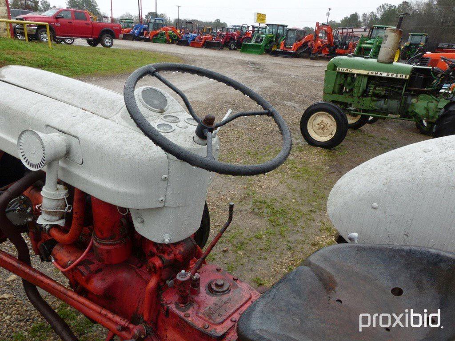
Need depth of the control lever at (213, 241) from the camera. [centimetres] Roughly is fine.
142 centimetres
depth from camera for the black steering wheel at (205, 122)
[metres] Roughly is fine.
1.28 metres
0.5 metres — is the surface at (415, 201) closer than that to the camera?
No
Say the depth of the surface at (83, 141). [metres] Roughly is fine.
1.32 metres
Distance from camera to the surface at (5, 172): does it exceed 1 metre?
Yes
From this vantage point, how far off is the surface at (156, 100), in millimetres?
1380 millimetres
